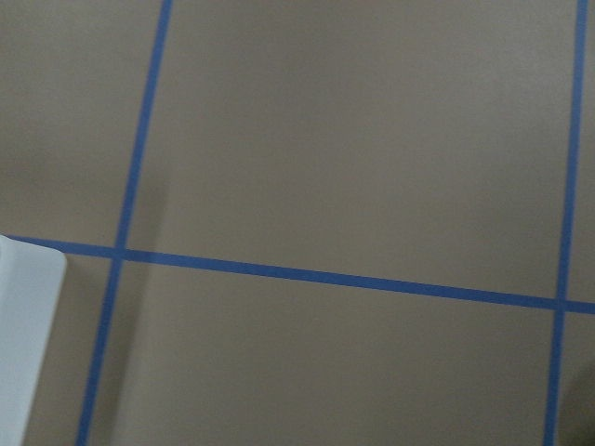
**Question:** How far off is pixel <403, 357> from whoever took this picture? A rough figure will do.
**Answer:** 15 in

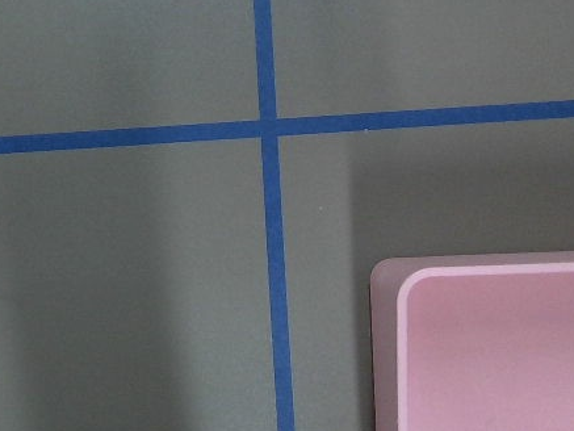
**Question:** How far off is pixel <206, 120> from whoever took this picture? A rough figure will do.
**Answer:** 14 in

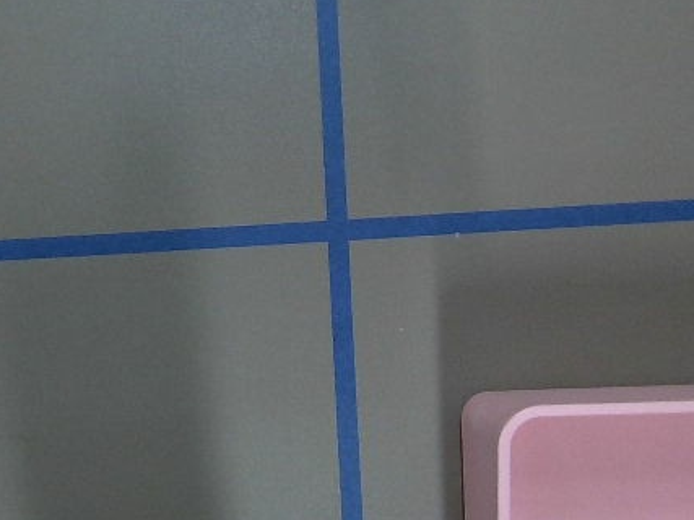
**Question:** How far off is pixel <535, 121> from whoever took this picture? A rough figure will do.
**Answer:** 14 in

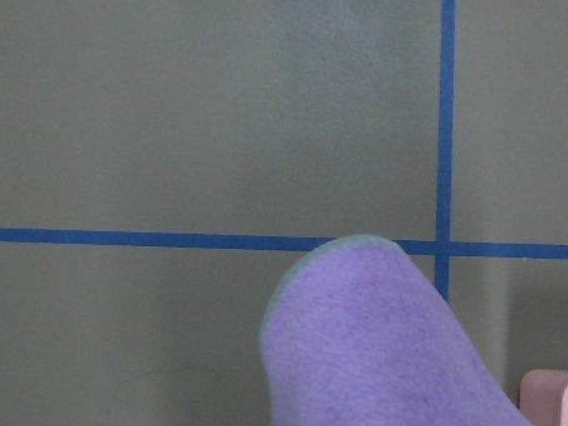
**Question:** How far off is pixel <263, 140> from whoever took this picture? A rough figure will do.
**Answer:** 17 in

